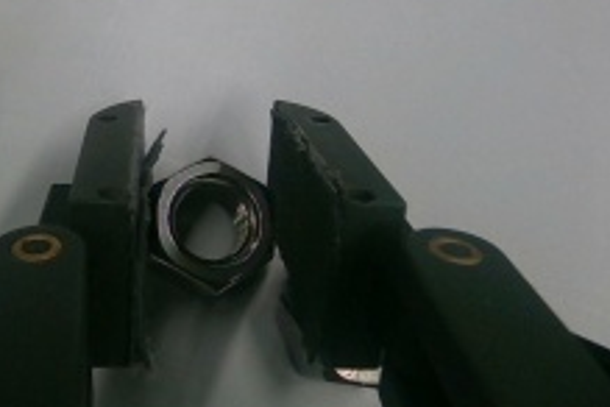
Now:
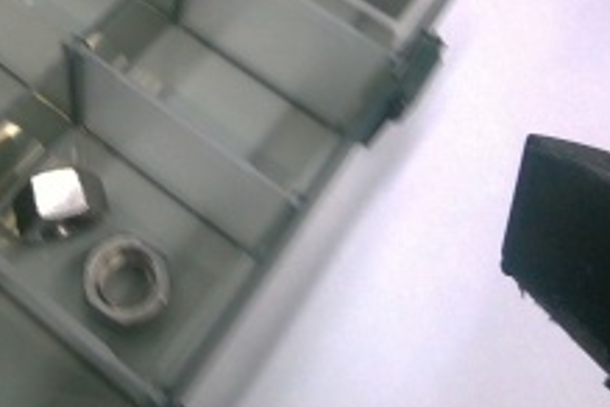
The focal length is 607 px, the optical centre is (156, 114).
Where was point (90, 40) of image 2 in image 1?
out of view
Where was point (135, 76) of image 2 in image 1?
out of view
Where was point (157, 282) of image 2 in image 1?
out of view
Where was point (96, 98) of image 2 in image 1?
out of view
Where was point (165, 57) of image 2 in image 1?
out of view
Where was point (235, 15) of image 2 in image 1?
out of view
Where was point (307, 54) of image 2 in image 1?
out of view
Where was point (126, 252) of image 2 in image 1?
out of view
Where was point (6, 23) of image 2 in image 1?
out of view
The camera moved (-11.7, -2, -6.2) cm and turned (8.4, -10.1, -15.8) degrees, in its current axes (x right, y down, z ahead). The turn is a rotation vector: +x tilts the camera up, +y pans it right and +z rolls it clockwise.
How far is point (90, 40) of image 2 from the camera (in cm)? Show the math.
In image 1: out of view, so can't triangulate
Depth by eye ≈ 15.0 cm
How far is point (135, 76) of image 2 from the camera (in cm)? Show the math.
In image 1: out of view, so can't triangulate
Depth by eye ≈ 18.8 cm
